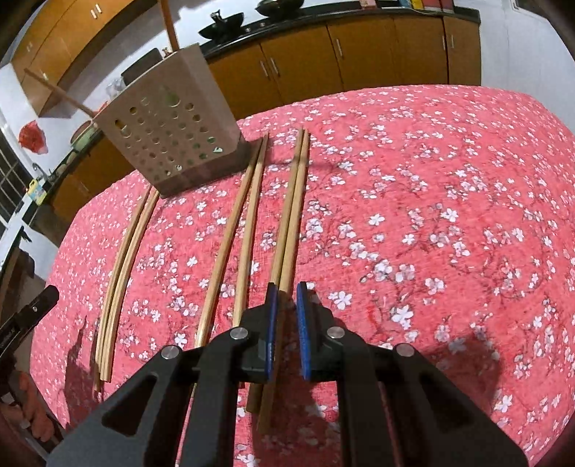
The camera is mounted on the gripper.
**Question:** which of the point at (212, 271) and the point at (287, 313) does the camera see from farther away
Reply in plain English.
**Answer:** Of the pair the point at (212, 271) and the point at (287, 313), the one farther out is the point at (212, 271).

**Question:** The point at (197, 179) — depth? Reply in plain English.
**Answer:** The point at (197, 179) sits 24.4 centimetres from the camera.

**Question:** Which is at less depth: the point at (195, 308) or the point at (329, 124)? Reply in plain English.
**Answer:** Between the point at (195, 308) and the point at (329, 124), the one that comes first in depth is the point at (195, 308).

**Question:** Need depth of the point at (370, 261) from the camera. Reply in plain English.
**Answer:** The point at (370, 261) appears at a camera distance of 13.2 centimetres.

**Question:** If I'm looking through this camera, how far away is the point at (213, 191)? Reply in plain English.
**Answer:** The camera sees the point at (213, 191) at a depth of 22.9 centimetres.

